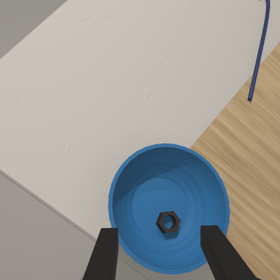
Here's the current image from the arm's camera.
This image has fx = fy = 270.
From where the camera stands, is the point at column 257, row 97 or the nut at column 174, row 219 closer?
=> The nut at column 174, row 219.
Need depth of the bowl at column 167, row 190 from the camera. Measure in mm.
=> About 232mm.
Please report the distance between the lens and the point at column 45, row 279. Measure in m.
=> About 0.754m.
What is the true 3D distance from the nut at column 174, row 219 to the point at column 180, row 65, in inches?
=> About 6.1in.
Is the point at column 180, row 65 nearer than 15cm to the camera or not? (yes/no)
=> No.
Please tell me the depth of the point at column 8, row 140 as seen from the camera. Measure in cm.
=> About 22.0cm.
